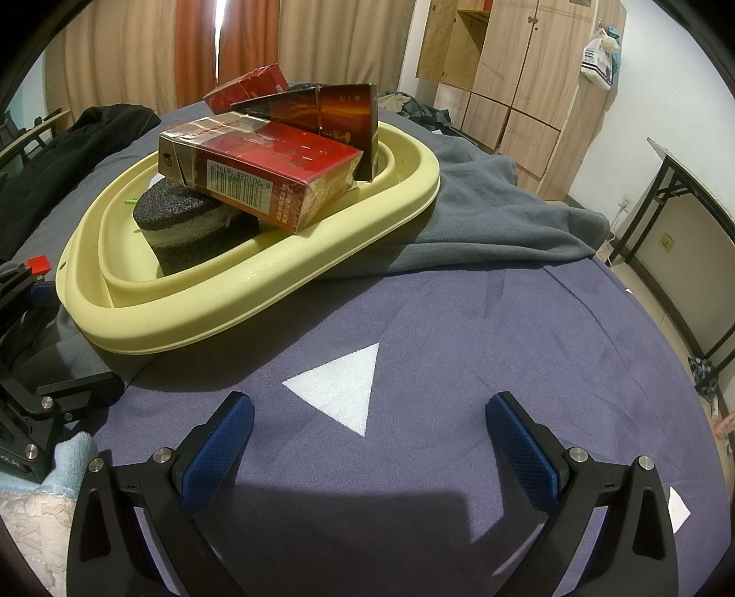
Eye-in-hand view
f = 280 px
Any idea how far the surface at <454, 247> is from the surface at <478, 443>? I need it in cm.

11.2

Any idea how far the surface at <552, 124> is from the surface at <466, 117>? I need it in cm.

63.5

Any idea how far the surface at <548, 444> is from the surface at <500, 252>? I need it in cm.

13.3

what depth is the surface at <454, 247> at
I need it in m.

0.163

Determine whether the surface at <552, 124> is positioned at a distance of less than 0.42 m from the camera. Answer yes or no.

No

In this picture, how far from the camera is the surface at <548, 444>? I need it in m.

0.067

